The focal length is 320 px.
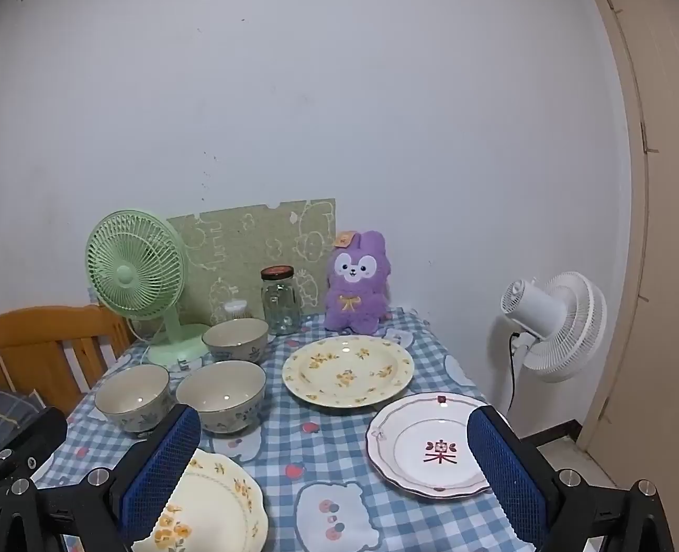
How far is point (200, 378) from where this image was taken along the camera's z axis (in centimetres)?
41.3

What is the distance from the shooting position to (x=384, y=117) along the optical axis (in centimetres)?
68.3

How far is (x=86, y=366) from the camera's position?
70.0cm

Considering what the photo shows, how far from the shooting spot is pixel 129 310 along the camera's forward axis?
20.10 inches

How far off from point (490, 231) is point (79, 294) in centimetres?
113.0

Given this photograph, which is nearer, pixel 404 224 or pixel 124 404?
pixel 124 404

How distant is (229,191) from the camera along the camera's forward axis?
0.69m

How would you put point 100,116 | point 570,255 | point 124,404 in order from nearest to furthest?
point 124,404, point 100,116, point 570,255

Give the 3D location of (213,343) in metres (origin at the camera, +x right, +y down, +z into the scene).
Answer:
(-0.231, 0.120, 0.549)

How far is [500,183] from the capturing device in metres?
0.75

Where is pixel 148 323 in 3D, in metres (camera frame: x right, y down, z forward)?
(-0.497, 0.112, 0.730)

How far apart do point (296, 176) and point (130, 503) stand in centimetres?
70.4

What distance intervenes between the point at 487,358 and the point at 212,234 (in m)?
0.83

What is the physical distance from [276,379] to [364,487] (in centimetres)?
26.4

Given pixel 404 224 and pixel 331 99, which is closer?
pixel 331 99

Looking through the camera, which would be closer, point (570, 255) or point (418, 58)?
point (418, 58)

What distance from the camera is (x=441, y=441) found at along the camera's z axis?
34.2 cm

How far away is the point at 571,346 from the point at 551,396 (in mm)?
606

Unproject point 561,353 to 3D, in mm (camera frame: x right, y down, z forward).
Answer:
(509, 158, 591)

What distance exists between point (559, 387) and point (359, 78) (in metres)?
1.24

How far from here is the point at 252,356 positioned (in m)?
0.52

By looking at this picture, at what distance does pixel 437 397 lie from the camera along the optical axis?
0.39m

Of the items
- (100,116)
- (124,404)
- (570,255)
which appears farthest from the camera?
(570,255)
